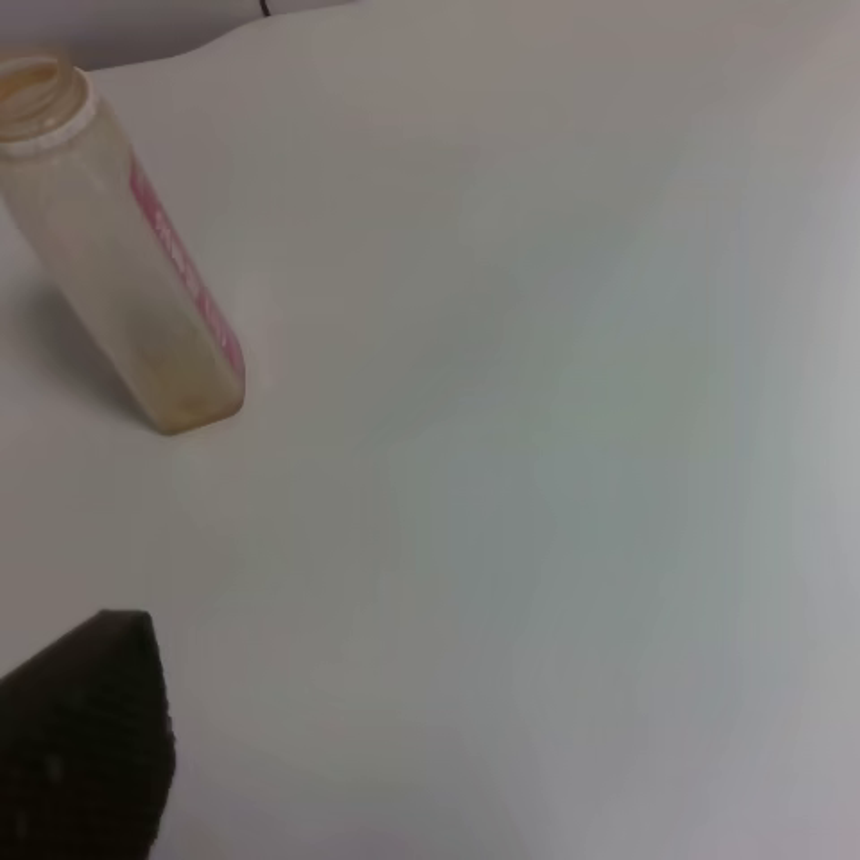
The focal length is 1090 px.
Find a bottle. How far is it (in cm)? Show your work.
Position in the image: (77, 192)
Endpoints: (48, 271), (162, 209)
Span in the image = sqrt((162 - 48)**2 + (271 - 209)**2) = 130 px
Actual span ~ 4.2 cm
Distance = focal length * actual span / span in the image = 1090 * 4.2 / 130 = 35.2 cm
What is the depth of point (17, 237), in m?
0.514
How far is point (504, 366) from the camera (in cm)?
44.8
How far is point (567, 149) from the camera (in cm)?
53.2
